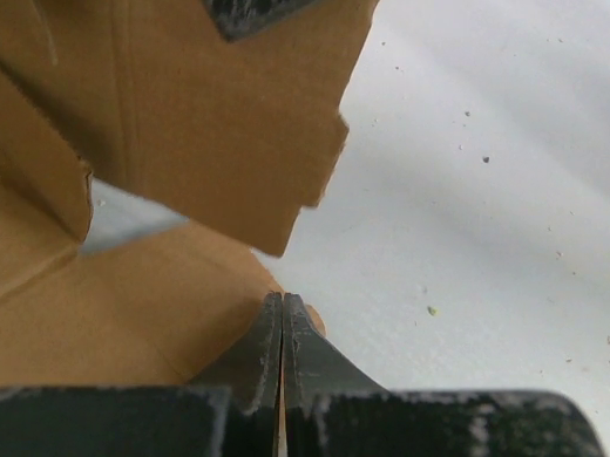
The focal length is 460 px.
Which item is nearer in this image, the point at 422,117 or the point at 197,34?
the point at 197,34

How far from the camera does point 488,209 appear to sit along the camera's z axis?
200 millimetres

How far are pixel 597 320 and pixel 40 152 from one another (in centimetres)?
21.6

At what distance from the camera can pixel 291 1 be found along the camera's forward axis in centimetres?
6.4

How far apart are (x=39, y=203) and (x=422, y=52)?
0.186 m

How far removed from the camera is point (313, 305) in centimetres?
15.8

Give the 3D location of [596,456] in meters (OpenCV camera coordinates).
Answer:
(0.019, 0.015, 0.030)

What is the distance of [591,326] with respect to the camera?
19.2 cm

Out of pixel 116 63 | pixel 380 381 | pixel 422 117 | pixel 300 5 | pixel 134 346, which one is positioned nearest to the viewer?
pixel 300 5

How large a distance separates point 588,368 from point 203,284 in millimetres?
154

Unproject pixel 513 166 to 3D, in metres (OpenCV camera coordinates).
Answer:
(0.097, -0.028, 0.215)

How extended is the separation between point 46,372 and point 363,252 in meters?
0.110

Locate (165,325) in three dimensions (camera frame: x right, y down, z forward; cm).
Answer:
(-4.3, 3.0, 13.8)

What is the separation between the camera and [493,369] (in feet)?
0.556

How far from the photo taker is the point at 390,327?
0.163m

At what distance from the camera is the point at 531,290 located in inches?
7.47

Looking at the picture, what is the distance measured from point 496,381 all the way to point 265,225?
0.114m

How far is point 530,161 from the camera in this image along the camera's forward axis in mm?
221

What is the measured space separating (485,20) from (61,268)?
0.247 metres

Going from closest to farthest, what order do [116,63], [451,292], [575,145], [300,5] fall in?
[300,5], [116,63], [451,292], [575,145]

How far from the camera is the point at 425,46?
0.759ft

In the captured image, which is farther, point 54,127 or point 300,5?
point 54,127

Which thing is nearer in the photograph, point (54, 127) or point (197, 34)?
point (197, 34)
